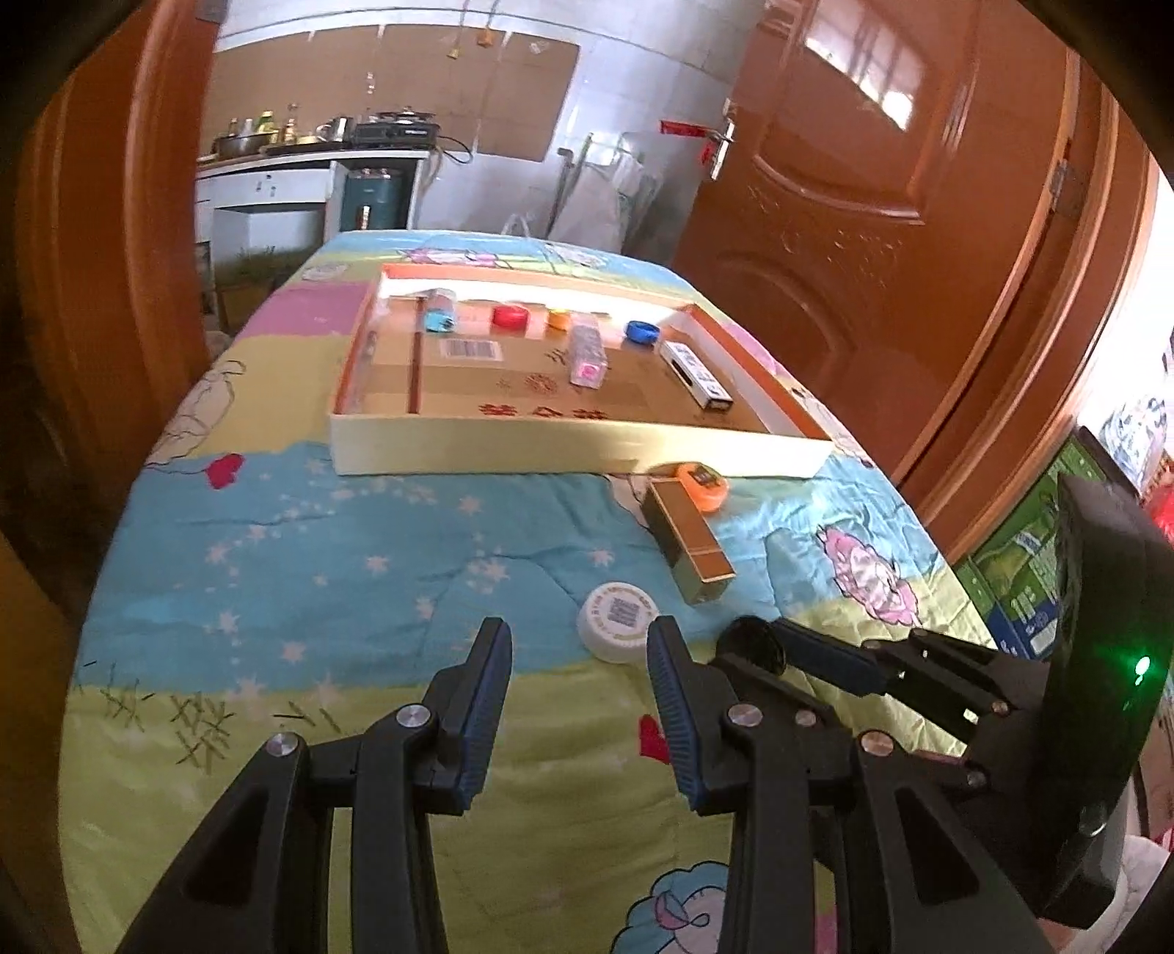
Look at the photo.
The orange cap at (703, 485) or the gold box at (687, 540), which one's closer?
gold box
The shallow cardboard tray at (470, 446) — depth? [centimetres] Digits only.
19.6
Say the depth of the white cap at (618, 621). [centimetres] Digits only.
16.1
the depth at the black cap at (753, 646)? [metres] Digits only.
0.166
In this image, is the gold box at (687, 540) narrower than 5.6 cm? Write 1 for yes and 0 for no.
1
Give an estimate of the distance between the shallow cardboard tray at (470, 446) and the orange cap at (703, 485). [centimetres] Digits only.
11.9
